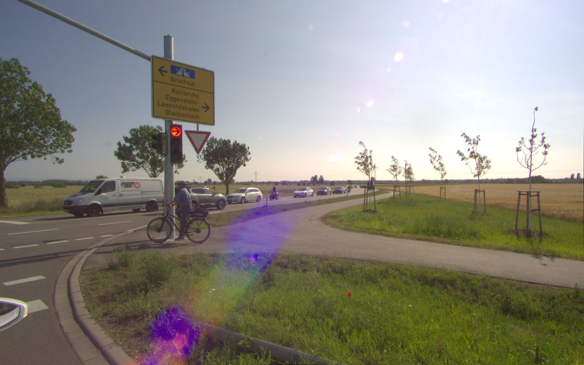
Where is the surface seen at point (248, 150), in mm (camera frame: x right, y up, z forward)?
(-7561, 6312, 51878)

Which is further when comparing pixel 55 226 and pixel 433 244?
pixel 55 226

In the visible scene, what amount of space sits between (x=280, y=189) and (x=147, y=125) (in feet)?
120

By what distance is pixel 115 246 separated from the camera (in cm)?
786

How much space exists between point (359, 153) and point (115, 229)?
52.1ft

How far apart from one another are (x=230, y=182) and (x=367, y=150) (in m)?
34.3

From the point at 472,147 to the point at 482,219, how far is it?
6.24m

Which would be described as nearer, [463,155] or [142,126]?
[463,155]

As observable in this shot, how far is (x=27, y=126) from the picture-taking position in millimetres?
24912

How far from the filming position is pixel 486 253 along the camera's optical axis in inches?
333

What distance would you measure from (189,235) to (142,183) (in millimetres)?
13385

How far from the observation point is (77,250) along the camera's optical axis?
741 cm

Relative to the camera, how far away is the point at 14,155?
2592cm

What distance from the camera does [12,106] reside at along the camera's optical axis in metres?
27.7

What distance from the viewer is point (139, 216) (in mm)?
16851

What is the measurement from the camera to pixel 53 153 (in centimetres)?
2585

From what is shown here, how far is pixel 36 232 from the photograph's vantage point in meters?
10.7

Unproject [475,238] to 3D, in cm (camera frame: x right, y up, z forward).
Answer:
(648, -172, 1057)

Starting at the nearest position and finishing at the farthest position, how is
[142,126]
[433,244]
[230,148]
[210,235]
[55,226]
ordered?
[210,235] → [433,244] → [55,226] → [142,126] → [230,148]

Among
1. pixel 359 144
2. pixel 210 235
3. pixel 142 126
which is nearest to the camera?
pixel 210 235

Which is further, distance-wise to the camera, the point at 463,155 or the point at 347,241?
the point at 463,155

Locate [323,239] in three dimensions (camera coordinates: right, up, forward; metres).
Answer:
(1.05, -1.67, 10.09)

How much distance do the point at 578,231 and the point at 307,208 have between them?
1566cm
